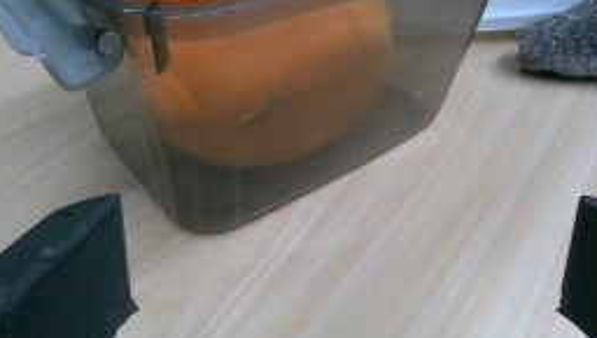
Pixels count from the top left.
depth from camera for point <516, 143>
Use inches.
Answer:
It's about 12.9 in away.
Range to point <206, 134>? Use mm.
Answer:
Roughly 210 mm.
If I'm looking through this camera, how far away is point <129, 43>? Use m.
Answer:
That's 0.175 m.
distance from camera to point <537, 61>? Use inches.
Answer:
Point <537, 61> sits about 14.6 in away.
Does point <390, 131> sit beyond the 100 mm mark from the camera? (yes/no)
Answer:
yes
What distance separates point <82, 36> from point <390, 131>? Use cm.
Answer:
Somewhere around 17.9 cm.
